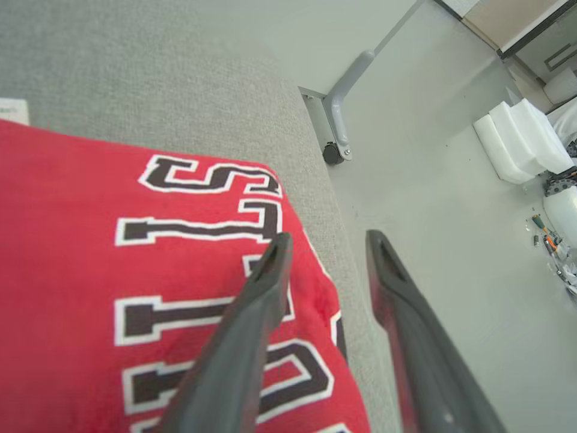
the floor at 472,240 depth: 1110 millimetres
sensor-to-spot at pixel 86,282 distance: 98 millimetres
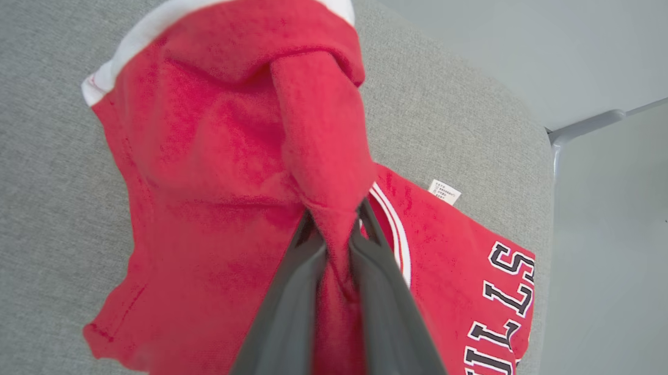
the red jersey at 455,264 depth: 226 millimetres
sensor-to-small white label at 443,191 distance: 247 millimetres
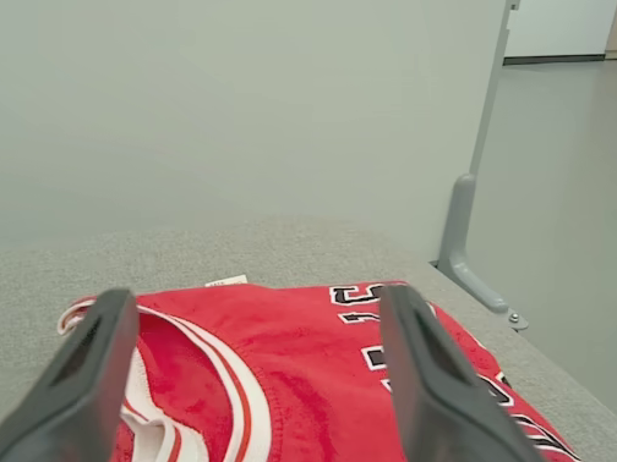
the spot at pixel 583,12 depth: 3631 millimetres
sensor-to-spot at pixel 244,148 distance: 850 millimetres
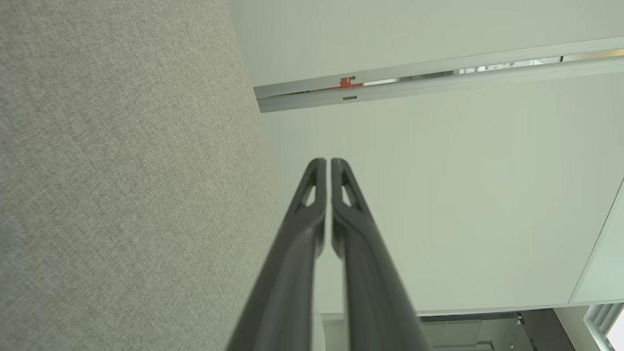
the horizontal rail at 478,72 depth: 671 millimetres
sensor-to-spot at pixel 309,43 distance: 668 millimetres
